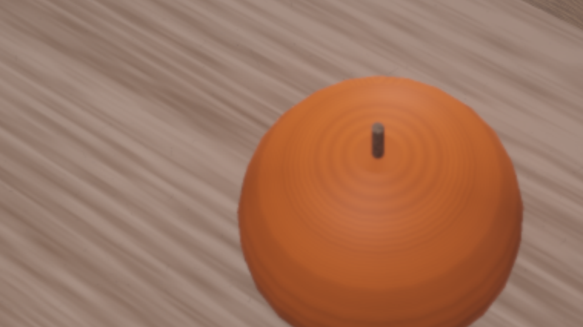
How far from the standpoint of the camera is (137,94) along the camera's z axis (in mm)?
314

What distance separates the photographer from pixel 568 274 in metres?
0.280

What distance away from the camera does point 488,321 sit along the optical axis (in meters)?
0.276

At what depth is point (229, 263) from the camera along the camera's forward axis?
0.945ft

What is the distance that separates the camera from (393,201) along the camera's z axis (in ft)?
0.755

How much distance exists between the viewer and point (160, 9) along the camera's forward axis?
1.073ft

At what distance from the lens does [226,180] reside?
0.982ft
